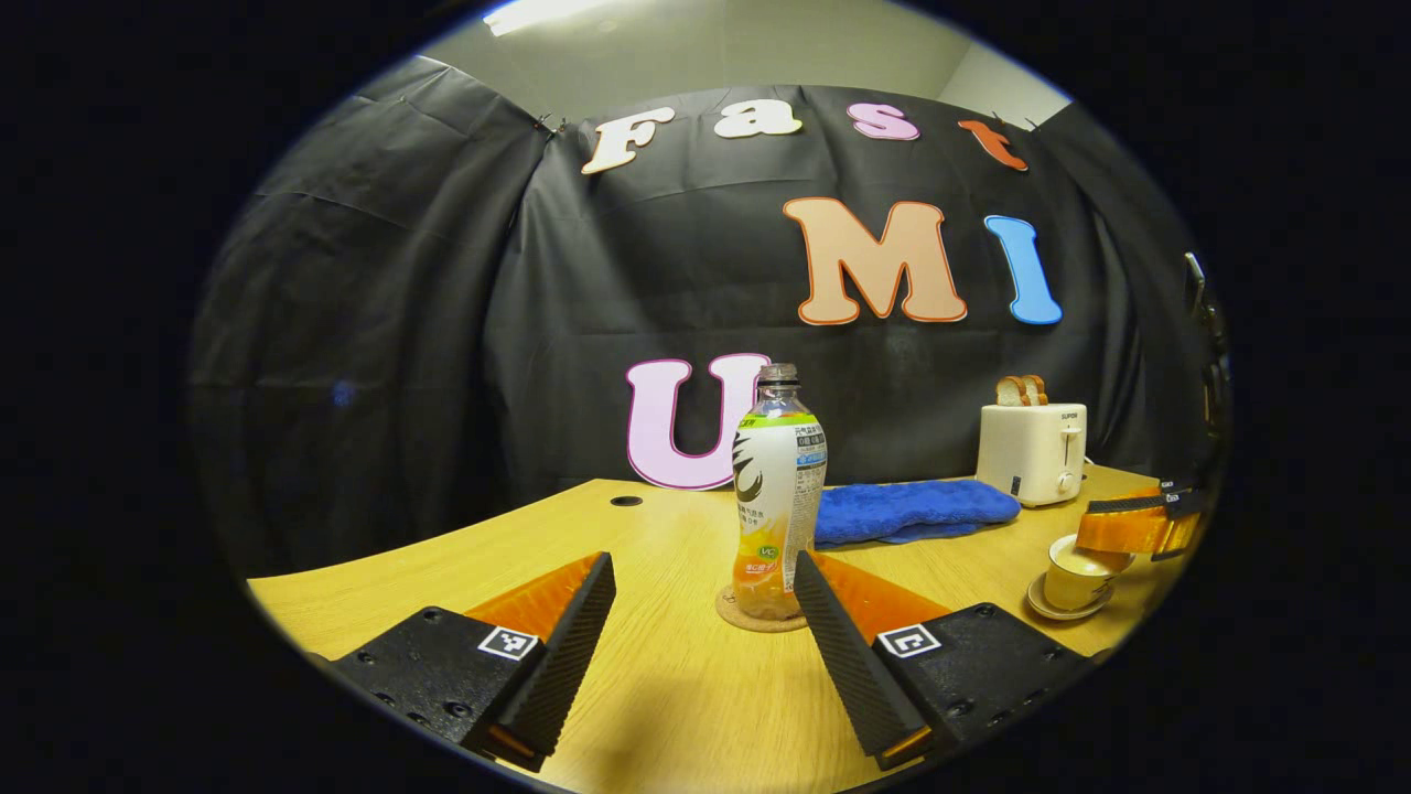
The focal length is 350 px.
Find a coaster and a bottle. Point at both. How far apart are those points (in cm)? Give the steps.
Coaster: pixel (736, 619), depth ≈ 22.3 cm
Bottle: pixel (781, 444), depth ≈ 20.4 cm
Offset across the image ≈ 16.1 cm
Depth offset = 22.3 − 20.4 = 1.9 cm
Total distance = √(offset across the image² + depth offset²) = √(16.1² + 1.9²) = 16.2 cm
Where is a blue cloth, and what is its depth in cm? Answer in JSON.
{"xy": [908, 511], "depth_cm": 36.2}
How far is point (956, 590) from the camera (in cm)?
21.2
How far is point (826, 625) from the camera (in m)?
0.093
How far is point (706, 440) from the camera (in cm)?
74.6
